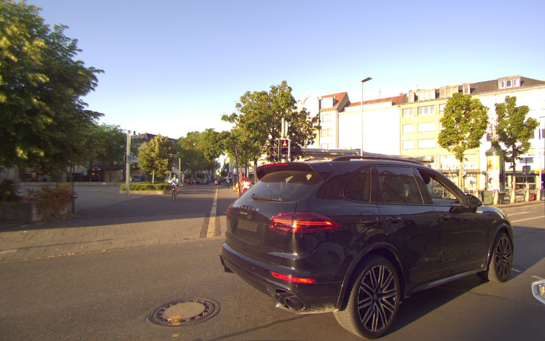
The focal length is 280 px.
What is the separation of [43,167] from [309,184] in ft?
38.4

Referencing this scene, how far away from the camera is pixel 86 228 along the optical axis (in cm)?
888

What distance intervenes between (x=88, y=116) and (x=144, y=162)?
21259 mm

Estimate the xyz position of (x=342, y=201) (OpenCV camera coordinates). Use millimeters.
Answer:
(628, 262, 2590)

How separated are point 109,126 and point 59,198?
180ft

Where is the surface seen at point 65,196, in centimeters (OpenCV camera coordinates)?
(-836, 92, 1117)

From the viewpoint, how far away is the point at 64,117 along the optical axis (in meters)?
10.1

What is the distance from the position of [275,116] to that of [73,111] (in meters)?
12.8

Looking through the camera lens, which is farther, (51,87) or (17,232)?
(51,87)

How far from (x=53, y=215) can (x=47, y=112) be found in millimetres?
3630

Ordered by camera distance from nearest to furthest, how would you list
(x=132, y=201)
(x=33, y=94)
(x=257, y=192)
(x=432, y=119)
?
(x=257, y=192) < (x=33, y=94) < (x=132, y=201) < (x=432, y=119)

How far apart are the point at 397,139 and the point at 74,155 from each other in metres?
57.7

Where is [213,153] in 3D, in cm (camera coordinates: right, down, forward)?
(-602, -178, 2730)

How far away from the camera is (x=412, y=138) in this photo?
56.3 m

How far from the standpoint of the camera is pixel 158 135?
105 ft

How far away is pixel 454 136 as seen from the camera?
1861 cm

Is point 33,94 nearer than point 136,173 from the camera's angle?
Yes

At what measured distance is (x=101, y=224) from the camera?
31.4 ft

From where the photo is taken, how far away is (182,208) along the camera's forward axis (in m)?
15.3

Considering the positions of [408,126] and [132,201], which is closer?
[132,201]

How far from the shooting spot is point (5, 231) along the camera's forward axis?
801cm

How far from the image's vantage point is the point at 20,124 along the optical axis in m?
9.03

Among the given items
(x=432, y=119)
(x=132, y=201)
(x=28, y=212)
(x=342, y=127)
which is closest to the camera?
(x=28, y=212)
